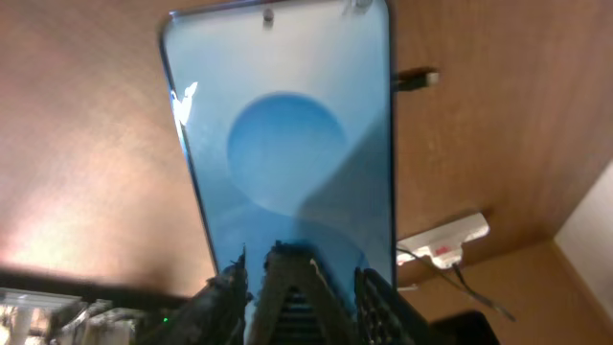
<question>From the jaws, how far left or right is the phone at (x=278, y=65)? A rough figure will do. Say it as you would aloud.</question>
<answer>left eight millimetres</answer>
<question>How far ahead of the fingertips is the phone at (x=278, y=65), measured along the gripper's pointing direction? A rough figure will do. Say it as you would aloud.</question>
<answer>thirty-three millimetres</answer>
<question>For the hand to aim right at the phone at (x=278, y=65), up or down according to its camera?</question>
<answer>up</answer>
